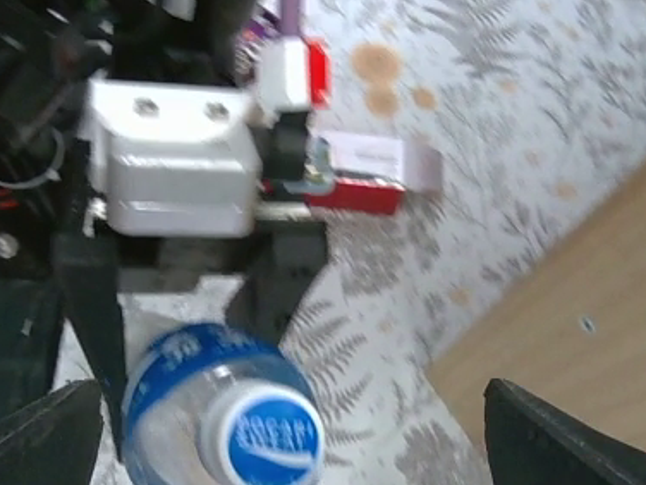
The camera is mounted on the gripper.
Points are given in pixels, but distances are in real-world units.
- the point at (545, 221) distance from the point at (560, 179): 45 mm.
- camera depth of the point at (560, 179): 600 mm.
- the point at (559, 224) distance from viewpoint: 580 mm.
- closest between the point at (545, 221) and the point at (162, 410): The point at (162, 410).
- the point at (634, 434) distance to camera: 317 mm.
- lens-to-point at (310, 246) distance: 250 mm.
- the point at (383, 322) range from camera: 522 mm.
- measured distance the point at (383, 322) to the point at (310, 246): 284 mm.
